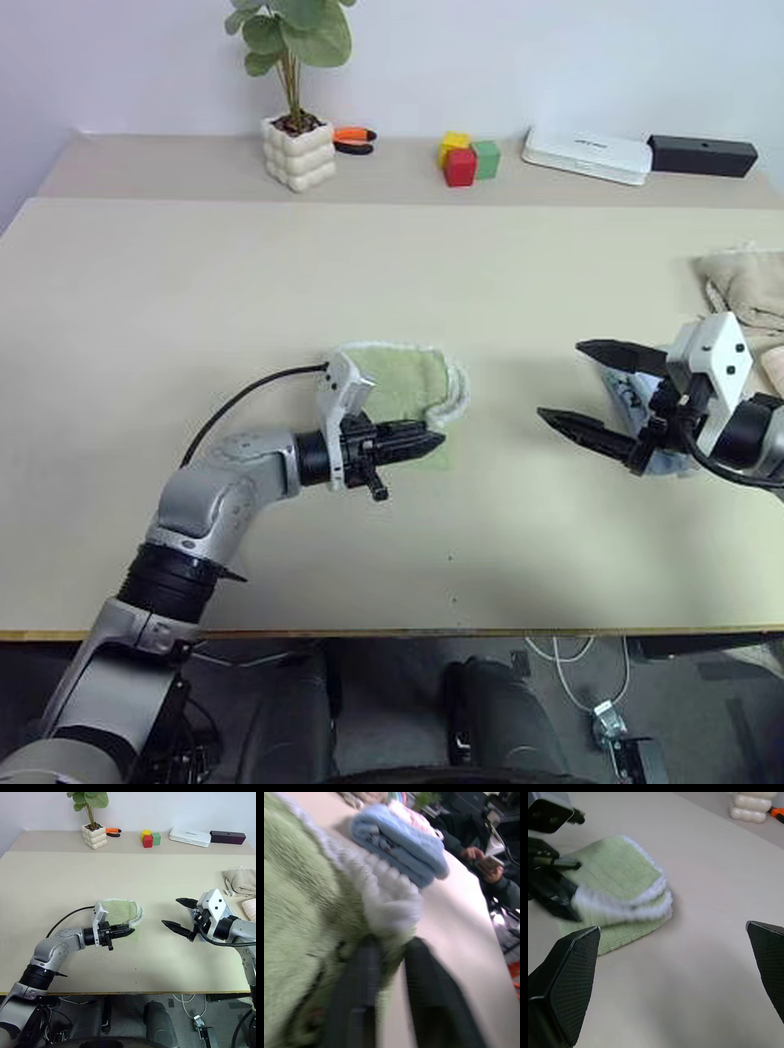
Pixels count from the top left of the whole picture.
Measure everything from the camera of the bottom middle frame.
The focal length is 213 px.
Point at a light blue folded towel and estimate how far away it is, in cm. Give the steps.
Location: (400, 835)
Opposite edges: (358, 813), (446, 875)
Span in the image = √((446 - 358)² + (875 - 813)²) = 108 px
Actual span ≈ 14.8 cm
Distance = focal length × actual span / span in the image = 213 × 14.8 / 108 = 29.2 cm
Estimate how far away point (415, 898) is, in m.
0.099
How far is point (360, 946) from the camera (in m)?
0.083
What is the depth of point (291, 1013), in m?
0.072
